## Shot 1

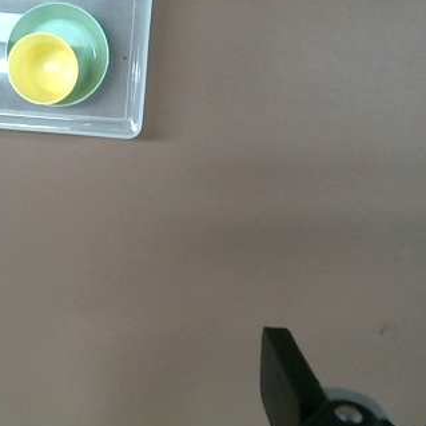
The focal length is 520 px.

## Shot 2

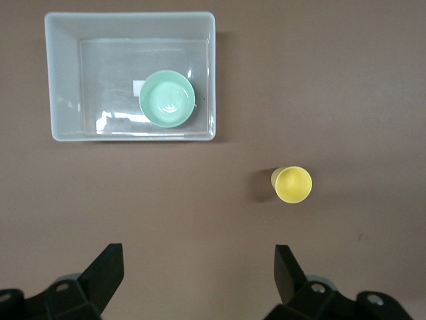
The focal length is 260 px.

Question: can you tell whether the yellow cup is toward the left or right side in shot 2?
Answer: right

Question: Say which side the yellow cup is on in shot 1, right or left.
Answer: left

